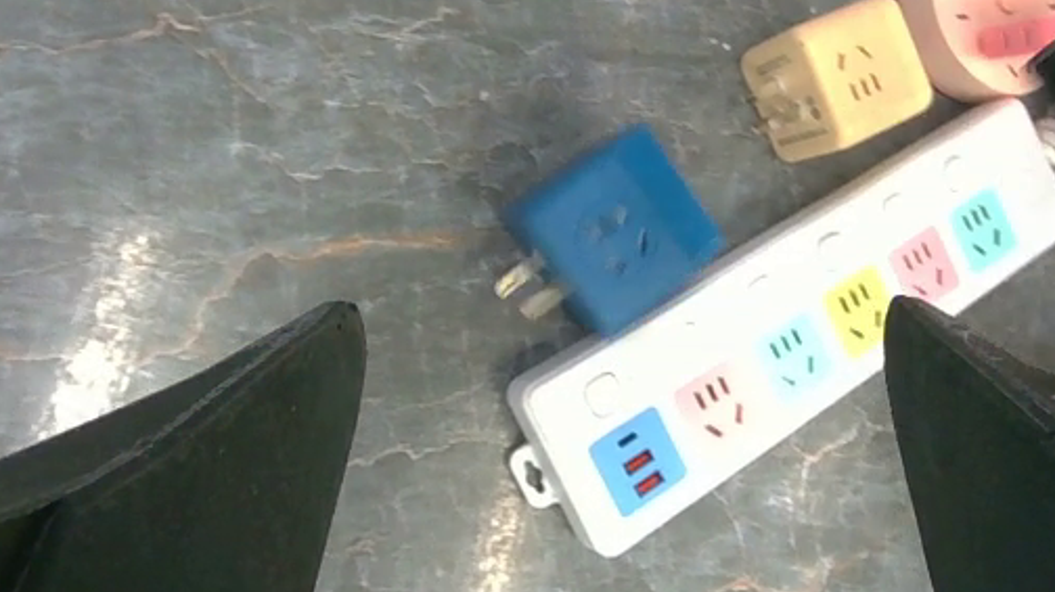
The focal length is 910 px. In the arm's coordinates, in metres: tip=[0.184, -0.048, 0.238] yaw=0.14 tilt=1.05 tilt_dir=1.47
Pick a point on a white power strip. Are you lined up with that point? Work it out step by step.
White power strip: at (658, 406)
Spot straight below the gripper: (402, 322)
Offset right in the image ~ 0.099 m
Offset up in the image ~ -0.034 m
Image right, in the arm's axes = (cos(yaw), sin(yaw)) = (cos(0.14), sin(0.14)) = (0.990, 0.140)
Image up, in the arm's axes = (-sin(yaw), cos(yaw)) = (-0.140, 0.990)
Move = offset right * image right + offset up * image up = 0.099 * (0.990, 0.140) + (-0.034) * (-0.140, 0.990) = (0.103, -0.020) m
New position = tip + move = (0.184, -0.048) + (0.103, -0.020) = (0.287, -0.068) m
Distance to move = sqrt(0.103**2 + (-0.020)**2) = 0.105 m
Lined up (within 0.02 m)? 0.105 >= 0.02, so no
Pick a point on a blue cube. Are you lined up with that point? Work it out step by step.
Blue cube: at (620, 233)
Spot straight below the gripper: (402, 322)
Offset right in the image ~ 0.068 m
Offset up in the image ~ 0.033 m
Image right, in the arm's axes = (cos(yaw), sin(yaw)) = (cos(0.14), sin(0.14)) = (0.990, 0.140)
Image up, in the arm's axes = (-sin(yaw), cos(yaw)) = (-0.140, 0.990)
Move = offset right * image right + offset up * image up = 0.068 * (0.990, 0.140) + 0.033 * (-0.140, 0.990) = (0.063, 0.042) m
New position = tip + move = (0.184, -0.048) + (0.063, 0.042) = (0.247, -0.006) m
Distance to move = sqrt(0.063**2 + 0.042**2) = 0.076 m
Lined up (within 0.02 m)? 0.076 >= 0.02, so no
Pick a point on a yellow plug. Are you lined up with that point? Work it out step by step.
Yellow plug: at (836, 76)
Spot straight below the gripper: (402, 322)
Offset right in the image ~ 0.170 m
Offset up in the image ~ 0.104 m
Image right, in the arm's axes = (cos(yaw), sin(yaw)) = (cos(0.14), sin(0.14)) = (0.990, 0.140)
Image up, in the arm's axes = (-sin(yaw), cos(yaw)) = (-0.140, 0.990)
Move = offset right * image right + offset up * image up = 0.170 * (0.990, 0.140) + 0.104 * (-0.140, 0.990) = (0.154, 0.127) m
New position = tip + move = (0.184, -0.048) + (0.154, 0.127) = (0.338, 0.079) m
Distance to move = sqrt(0.154**2 + 0.127**2) = 0.200 m
Lined up (within 0.02 m)? 0.200 >= 0.02, so no
